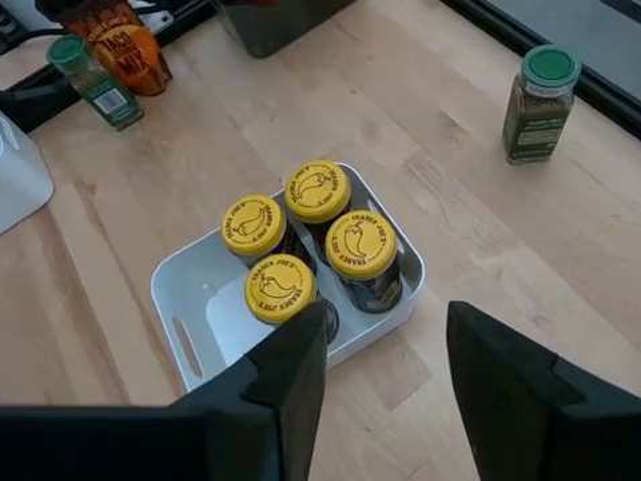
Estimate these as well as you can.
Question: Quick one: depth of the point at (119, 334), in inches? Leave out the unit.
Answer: 17.3

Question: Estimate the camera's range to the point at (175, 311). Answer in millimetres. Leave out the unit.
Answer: 378

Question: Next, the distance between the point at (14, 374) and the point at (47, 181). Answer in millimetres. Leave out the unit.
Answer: 224

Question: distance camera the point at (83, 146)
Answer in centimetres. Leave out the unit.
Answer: 56.5

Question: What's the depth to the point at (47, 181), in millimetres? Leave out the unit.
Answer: 534

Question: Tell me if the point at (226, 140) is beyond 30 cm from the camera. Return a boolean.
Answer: true

